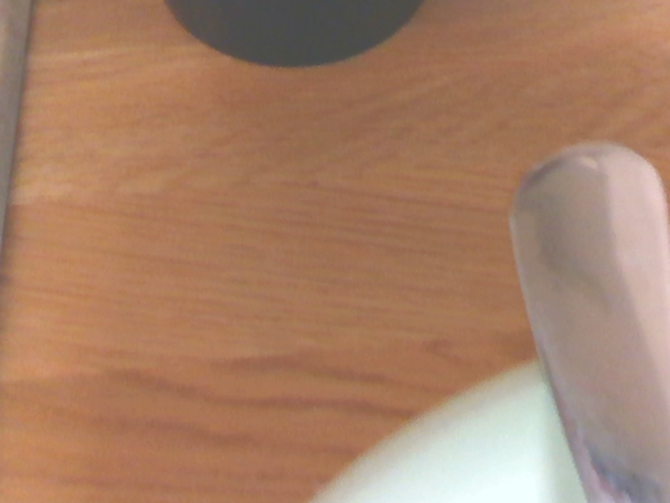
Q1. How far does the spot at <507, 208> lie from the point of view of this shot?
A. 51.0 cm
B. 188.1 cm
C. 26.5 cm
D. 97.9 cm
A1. C

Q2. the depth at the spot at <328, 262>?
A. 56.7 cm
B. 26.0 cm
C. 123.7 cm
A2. B

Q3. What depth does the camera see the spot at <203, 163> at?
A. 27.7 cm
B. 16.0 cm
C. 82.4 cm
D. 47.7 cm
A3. A

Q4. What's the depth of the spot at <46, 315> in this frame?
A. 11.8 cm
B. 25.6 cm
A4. B

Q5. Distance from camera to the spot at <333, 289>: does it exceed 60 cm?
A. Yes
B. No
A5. B

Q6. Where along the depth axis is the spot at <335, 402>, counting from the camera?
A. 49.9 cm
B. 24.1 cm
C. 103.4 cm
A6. B

